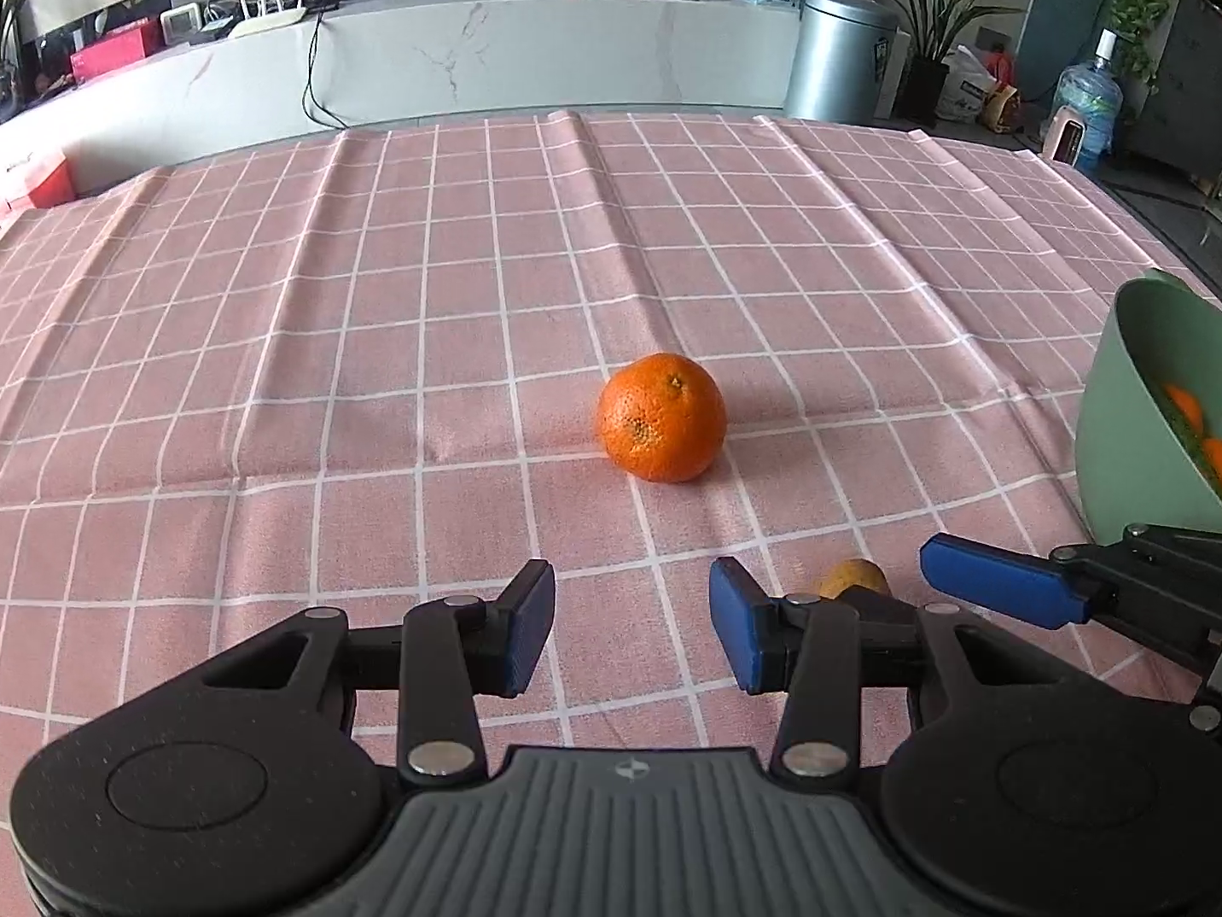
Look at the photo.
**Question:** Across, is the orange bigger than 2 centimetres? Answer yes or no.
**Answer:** Yes

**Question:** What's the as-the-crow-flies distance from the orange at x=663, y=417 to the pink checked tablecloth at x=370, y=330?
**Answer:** ~15.4 centimetres

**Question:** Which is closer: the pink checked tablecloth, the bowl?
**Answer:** The bowl

